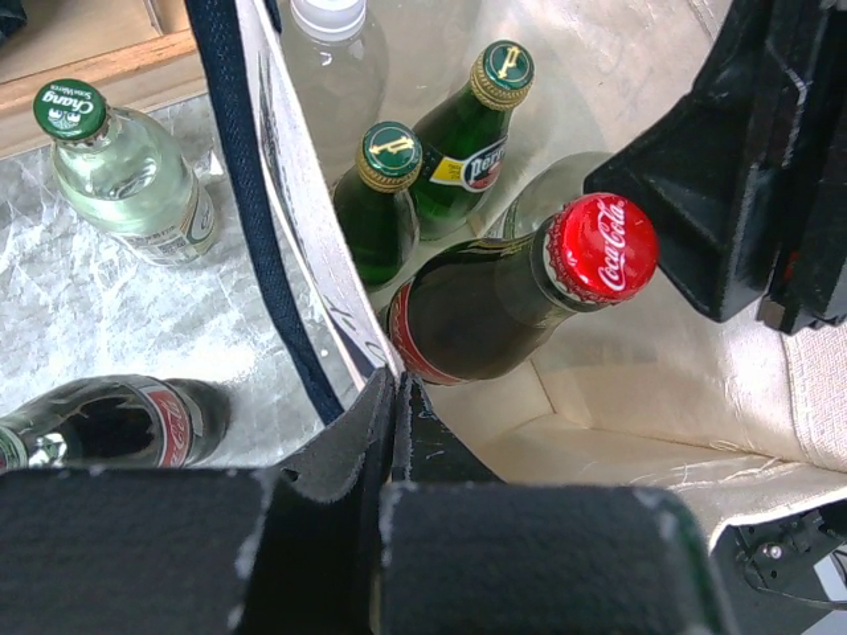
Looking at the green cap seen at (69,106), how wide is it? It measures about 26 mm.
